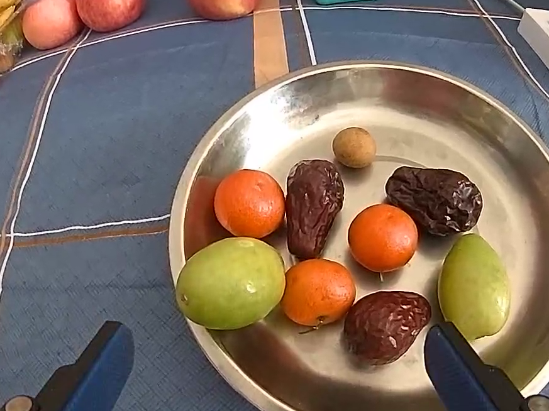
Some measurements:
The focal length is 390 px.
<question>open gripper how much for the small brown longan? Give it in millimetres. Return JSON.</question>
<answer>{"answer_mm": 27}</answer>
<question>Length of the straight line joining the wrinkled dark date located at [384, 322] and the small brown longan located at [353, 144]? Give it in millimetres. Return JSON.</question>
<answer>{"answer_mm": 112}</answer>
<question>How far back from the lens is the wrinkled dark date located at [384, 322]? Give it in millimetres. Return JSON.</question>
<answer>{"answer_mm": 166}</answer>
<question>How far away from the viewer does the steel plate sit? Give it in millimetres. Return JSON.</question>
<answer>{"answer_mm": 247}</answer>
